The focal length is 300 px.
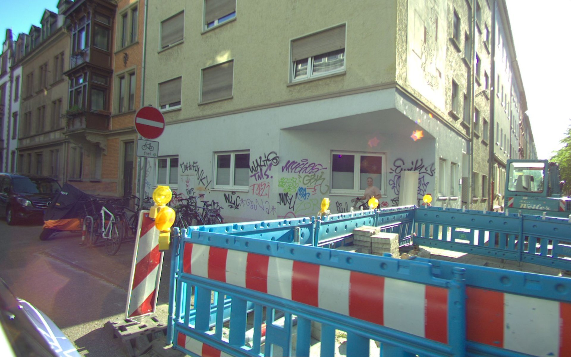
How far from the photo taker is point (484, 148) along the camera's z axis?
54.8 ft

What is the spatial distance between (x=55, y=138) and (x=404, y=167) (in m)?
22.6

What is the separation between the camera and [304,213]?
8.99 m

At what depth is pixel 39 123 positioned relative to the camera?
23.3 metres

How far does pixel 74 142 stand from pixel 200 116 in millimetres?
9970

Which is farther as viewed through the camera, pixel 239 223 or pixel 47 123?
pixel 47 123

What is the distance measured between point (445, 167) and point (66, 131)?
21700 mm

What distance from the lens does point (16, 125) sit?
27.4m

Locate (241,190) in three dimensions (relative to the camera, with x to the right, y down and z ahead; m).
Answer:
(-1.30, 0.43, 9.86)

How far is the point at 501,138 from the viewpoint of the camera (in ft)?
75.6

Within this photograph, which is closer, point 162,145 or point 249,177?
point 249,177

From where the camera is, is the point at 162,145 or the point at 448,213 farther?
the point at 162,145

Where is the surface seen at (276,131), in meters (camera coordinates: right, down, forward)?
(-0.13, -1.38, 9.04)

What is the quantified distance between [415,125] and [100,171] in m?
15.6

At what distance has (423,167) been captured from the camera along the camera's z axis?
9.43 metres

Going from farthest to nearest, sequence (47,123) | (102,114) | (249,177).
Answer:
(47,123), (102,114), (249,177)

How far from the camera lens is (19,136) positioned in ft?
85.4

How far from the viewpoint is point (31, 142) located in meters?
23.9

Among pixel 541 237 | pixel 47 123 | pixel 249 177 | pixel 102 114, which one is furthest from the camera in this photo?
pixel 47 123

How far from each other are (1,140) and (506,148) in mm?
46355

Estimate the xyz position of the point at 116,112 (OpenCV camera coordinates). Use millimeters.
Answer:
(-8635, -3290, 15521)

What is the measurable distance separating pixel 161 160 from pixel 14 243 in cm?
676

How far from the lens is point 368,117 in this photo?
309 inches
